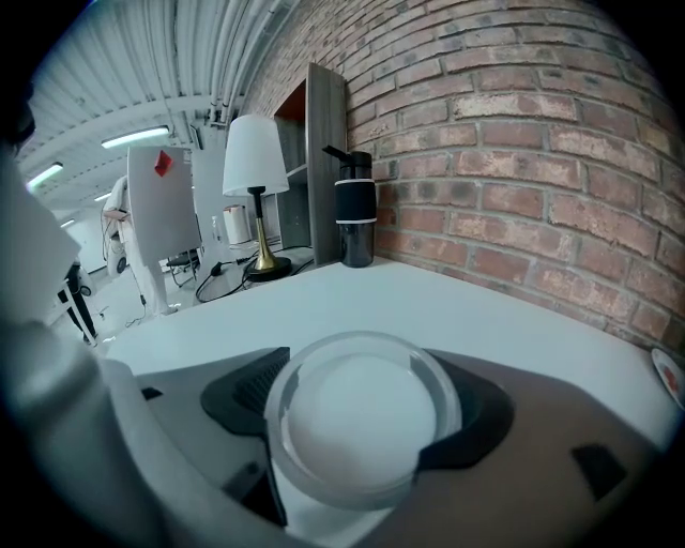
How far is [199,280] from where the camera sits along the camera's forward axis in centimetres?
37.0

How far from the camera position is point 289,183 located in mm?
557

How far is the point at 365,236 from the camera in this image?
0.344m

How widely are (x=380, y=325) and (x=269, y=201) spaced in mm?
1136

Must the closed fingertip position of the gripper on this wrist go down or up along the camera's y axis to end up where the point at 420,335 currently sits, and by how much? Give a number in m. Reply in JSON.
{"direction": "down", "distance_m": 0.021}

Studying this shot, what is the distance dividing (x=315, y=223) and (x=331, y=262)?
122mm

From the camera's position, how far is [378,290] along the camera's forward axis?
0.272m

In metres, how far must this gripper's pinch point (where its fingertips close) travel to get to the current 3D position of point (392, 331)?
0.099

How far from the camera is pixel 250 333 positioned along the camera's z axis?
180 mm

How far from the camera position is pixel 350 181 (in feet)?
0.982

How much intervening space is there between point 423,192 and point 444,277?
0.614ft

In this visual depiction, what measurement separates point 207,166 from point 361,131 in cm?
143.5

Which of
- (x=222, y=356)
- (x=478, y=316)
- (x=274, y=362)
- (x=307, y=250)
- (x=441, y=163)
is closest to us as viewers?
(x=274, y=362)

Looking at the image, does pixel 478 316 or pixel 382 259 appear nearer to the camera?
pixel 478 316

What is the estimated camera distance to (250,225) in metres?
1.004

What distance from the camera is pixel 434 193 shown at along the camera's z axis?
11.39 inches

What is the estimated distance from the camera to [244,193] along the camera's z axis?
0.331 meters

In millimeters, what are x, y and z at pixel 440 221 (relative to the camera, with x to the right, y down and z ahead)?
(197, -105, 296)

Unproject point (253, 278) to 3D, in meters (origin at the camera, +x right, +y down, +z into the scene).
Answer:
(-0.223, 0.017, 0.365)

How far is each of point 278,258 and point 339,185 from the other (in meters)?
0.266

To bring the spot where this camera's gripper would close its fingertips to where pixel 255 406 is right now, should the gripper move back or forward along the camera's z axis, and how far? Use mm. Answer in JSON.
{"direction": "back", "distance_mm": 49}

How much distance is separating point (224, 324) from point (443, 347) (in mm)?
278

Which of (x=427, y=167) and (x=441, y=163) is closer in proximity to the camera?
(x=441, y=163)

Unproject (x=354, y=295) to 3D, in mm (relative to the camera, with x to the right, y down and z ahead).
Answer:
(17, 39, 258)

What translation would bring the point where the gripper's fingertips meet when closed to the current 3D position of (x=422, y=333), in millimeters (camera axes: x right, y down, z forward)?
(99, 19, 67)

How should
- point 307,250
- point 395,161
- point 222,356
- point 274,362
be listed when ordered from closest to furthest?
1. point 274,362
2. point 222,356
3. point 395,161
4. point 307,250

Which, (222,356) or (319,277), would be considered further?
(319,277)
